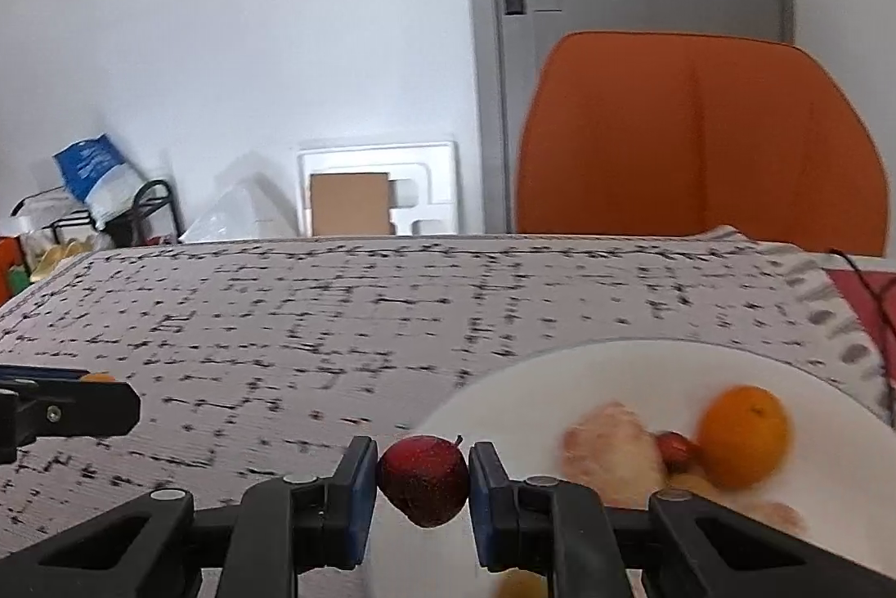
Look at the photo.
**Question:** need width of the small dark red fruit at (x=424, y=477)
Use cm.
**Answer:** 1.9 centimetres

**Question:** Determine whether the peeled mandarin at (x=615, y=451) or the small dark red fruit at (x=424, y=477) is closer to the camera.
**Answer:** the small dark red fruit

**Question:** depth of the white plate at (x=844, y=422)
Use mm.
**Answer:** 203 millimetres

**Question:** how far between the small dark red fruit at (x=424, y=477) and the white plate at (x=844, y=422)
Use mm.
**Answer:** 188 millimetres

